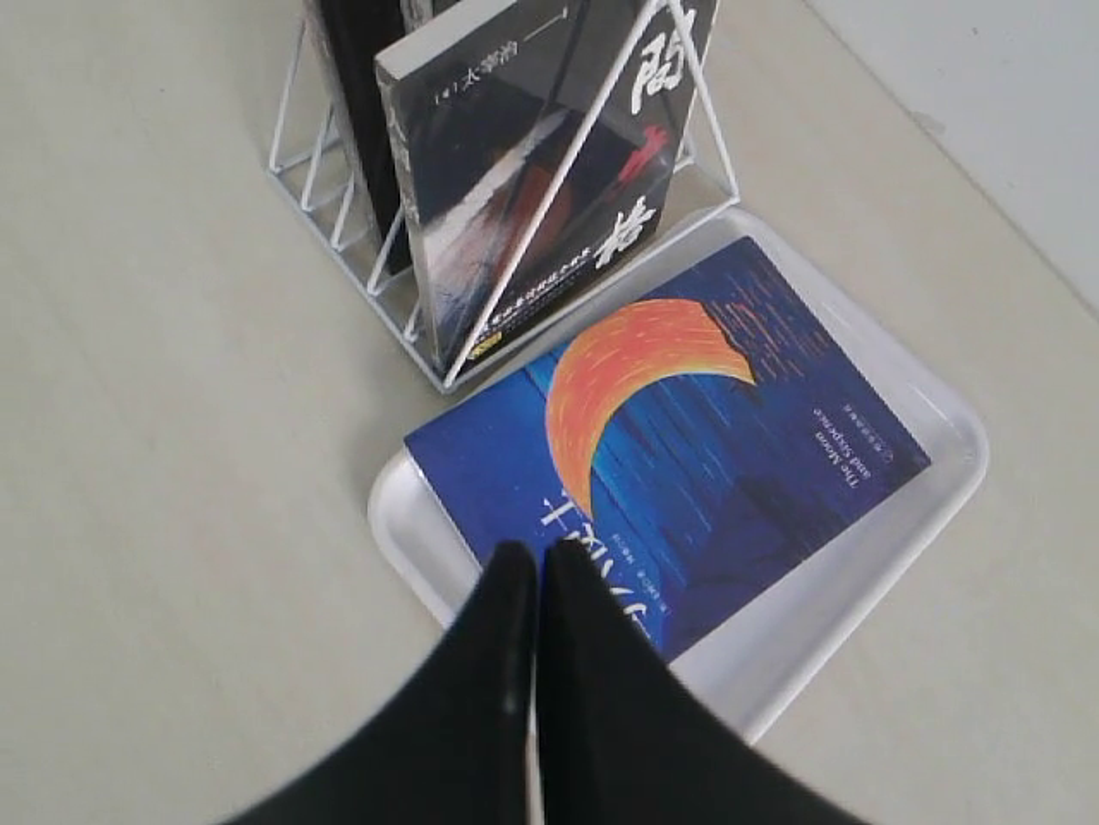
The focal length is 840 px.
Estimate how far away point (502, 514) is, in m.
0.38
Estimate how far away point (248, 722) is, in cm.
35.4
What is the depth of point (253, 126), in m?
0.46
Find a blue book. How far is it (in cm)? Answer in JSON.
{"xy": [677, 440], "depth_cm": 39.8}
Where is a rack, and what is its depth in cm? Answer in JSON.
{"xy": [474, 332], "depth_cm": 37.2}
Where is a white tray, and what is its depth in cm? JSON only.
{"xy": [902, 525], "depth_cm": 40.6}
